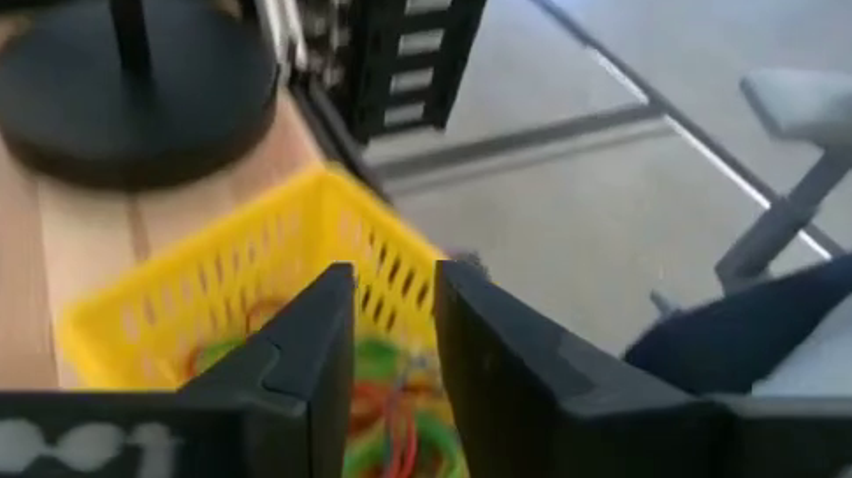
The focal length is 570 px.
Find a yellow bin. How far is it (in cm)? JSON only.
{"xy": [315, 224], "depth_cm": 23.3}
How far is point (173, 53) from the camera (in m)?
0.32
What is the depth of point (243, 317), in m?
0.23
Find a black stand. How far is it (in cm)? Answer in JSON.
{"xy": [130, 88], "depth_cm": 29.9}
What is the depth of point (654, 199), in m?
1.49
